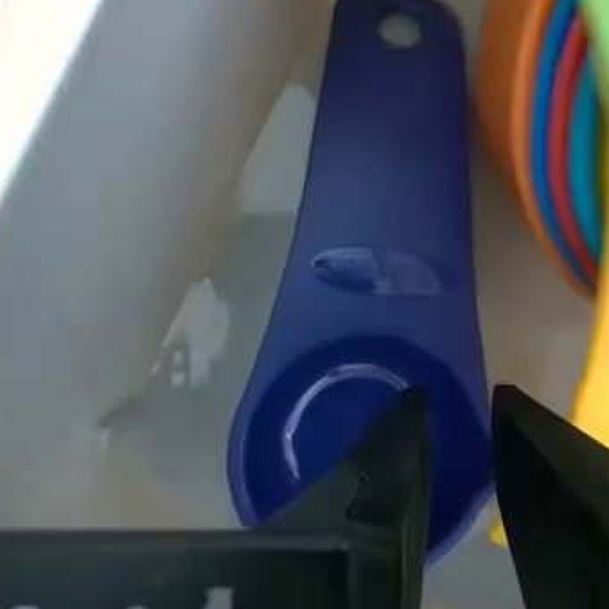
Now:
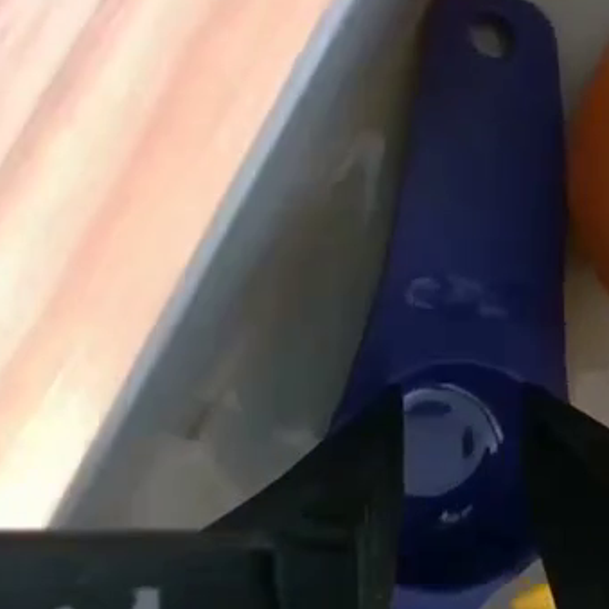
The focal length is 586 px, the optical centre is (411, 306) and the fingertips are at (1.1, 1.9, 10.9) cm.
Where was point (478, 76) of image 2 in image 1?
[386, 65]
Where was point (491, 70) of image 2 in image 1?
[398, 60]
